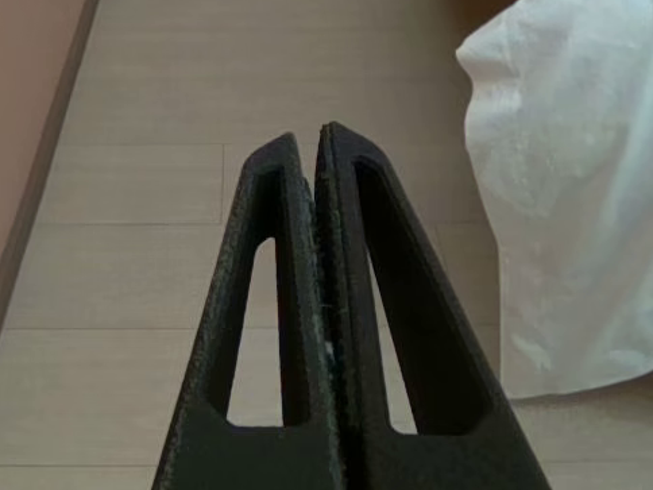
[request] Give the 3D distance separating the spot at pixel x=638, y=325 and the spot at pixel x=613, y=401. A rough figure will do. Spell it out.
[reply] seventeen centimetres
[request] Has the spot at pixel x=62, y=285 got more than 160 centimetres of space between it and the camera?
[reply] no
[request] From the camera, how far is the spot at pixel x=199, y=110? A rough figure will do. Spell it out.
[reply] one hundred forty-six centimetres
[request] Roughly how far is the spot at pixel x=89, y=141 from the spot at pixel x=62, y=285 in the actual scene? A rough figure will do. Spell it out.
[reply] thirty-four centimetres
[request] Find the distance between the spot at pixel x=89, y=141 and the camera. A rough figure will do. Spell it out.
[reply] one hundred thirty-eight centimetres
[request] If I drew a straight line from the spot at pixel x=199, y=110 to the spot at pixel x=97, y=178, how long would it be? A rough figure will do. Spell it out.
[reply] twenty-four centimetres
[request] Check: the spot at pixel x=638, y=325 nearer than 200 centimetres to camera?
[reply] yes
